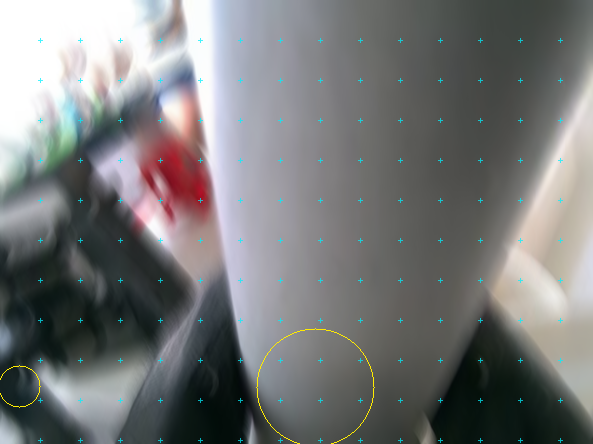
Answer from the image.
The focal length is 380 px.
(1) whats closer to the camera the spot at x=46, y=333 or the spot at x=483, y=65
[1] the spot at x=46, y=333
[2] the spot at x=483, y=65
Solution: 2
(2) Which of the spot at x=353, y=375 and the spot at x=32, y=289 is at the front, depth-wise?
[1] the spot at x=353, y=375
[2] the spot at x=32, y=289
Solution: 1
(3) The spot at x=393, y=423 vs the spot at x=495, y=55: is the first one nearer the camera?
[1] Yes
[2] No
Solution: 2
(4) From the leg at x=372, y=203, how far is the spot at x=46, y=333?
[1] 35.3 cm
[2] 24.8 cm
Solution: 2
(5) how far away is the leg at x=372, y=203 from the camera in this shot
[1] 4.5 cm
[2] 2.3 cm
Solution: 1
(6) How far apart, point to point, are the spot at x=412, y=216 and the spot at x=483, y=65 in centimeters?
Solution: 1.8 cm
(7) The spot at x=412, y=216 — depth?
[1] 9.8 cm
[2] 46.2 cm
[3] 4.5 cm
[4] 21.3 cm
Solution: 3
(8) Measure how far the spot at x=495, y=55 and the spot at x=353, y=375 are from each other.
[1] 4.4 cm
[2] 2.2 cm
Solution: 1
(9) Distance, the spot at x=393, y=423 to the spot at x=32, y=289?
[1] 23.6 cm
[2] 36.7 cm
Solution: 1
